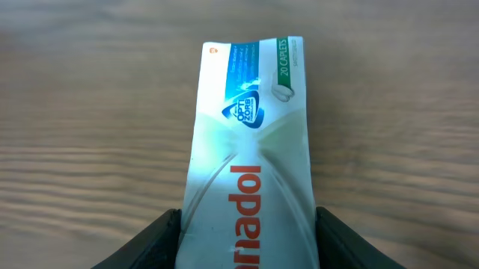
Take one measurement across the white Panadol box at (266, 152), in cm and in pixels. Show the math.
Actual size ≈ 4.4 cm
Endpoints: (191, 152), (308, 152)
Size in the image = 308 - 191 = 117 px
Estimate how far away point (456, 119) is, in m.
0.18
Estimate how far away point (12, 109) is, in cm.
27.1
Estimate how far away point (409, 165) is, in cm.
17.9
